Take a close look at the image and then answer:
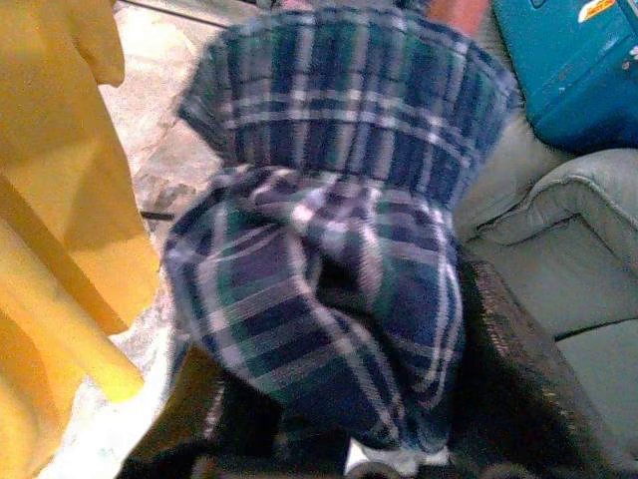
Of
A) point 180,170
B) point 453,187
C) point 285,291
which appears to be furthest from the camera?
point 180,170

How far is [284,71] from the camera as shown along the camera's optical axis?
0.251 feet

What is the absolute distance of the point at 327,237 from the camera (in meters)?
0.065

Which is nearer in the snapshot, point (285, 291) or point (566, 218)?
point (285, 291)

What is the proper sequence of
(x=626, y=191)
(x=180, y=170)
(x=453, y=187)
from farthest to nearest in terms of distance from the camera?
(x=180, y=170) > (x=626, y=191) > (x=453, y=187)

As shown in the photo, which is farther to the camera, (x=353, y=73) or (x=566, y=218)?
(x=566, y=218)

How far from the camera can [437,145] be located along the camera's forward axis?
0.259 feet

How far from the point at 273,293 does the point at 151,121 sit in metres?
1.000

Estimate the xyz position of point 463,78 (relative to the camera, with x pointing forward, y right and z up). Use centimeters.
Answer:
(7.7, 2.8, 3.0)

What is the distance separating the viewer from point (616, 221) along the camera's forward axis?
0.488 meters

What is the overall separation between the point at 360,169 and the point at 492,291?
1.28 inches

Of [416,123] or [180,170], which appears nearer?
[416,123]

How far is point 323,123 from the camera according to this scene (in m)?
0.077

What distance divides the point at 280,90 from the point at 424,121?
2.8cm

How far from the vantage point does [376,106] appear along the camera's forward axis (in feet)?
0.249

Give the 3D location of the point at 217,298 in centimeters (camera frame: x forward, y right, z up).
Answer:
(6.0, -1.5, -1.0)

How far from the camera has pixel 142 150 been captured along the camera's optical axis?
909 millimetres

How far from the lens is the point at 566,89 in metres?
0.567

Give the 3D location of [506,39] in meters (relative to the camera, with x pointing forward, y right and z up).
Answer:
(0.694, 0.327, 0.334)

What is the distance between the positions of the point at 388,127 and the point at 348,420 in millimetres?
51

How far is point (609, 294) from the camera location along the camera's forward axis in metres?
0.518

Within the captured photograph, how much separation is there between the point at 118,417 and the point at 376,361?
2.432 ft
